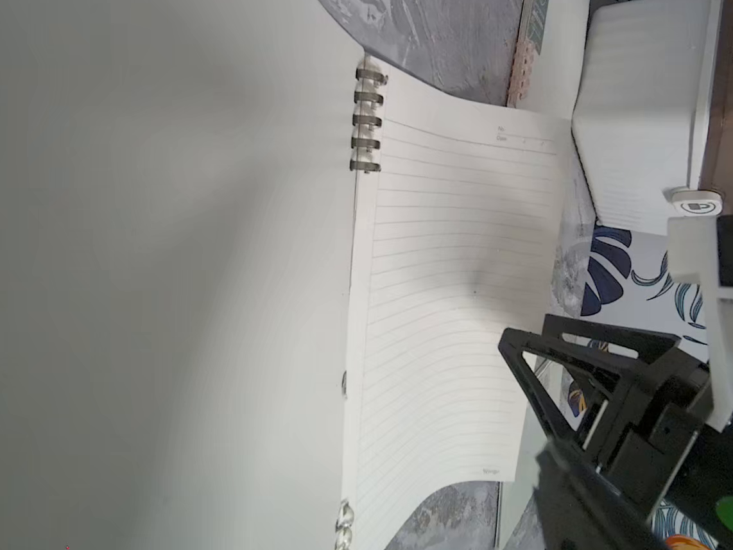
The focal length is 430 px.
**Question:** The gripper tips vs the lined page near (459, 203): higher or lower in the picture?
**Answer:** lower

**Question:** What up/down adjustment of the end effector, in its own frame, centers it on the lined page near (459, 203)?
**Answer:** down: 2.9 cm

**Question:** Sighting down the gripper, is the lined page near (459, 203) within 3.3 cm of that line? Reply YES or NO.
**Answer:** NO

